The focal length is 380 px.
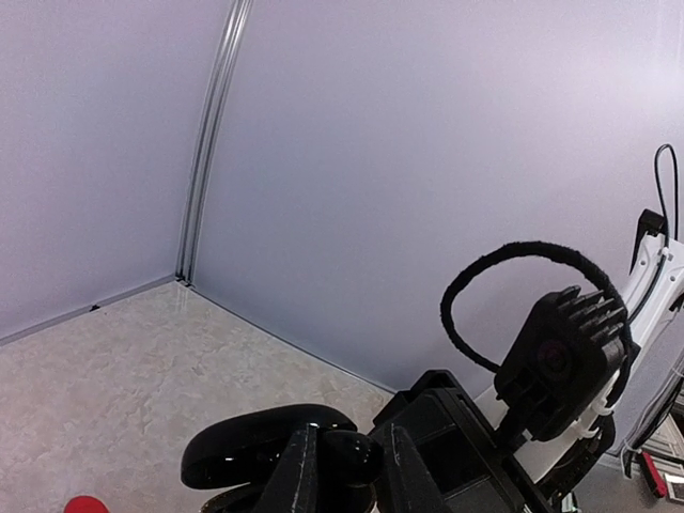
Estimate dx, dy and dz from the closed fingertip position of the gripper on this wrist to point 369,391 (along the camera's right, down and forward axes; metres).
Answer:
(0.042, 0.174, 0.509)

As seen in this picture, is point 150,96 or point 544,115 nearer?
point 544,115

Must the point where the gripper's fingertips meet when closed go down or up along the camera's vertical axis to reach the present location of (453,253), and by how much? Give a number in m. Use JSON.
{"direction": "up", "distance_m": 0.056}

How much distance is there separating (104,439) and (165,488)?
101 millimetres

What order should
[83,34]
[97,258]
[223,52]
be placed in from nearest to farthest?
[83,34] < [97,258] < [223,52]

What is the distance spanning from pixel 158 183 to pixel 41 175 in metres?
0.259

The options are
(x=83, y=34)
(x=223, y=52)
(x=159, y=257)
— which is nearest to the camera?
(x=83, y=34)

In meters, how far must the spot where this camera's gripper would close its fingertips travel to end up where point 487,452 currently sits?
0.073

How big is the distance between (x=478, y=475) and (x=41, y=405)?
50.4 centimetres

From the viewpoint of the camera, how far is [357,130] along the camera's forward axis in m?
0.621

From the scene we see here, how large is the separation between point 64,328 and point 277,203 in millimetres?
453

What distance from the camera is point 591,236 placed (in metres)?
0.506

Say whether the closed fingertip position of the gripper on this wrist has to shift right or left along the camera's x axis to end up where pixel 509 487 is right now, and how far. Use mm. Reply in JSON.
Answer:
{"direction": "right", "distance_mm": 65}

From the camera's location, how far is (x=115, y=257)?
0.627m

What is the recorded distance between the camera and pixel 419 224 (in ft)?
2.019

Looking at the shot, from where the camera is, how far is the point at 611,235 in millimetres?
492

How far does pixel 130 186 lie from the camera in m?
0.608

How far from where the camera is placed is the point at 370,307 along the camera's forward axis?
26.88 inches

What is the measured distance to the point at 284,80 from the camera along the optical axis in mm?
652

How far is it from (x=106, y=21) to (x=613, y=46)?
0.788 metres

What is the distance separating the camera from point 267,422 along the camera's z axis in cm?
9.6

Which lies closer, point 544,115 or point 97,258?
point 544,115

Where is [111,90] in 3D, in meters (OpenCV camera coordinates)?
(-0.372, -0.268, 0.487)

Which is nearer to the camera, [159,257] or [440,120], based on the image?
[440,120]

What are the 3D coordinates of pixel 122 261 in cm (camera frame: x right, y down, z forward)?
(-42.7, 0.8, 64.6)

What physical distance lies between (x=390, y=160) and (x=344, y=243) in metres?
0.168

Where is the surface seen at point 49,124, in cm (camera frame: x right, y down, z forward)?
(-42.7, -19.3, 40.9)
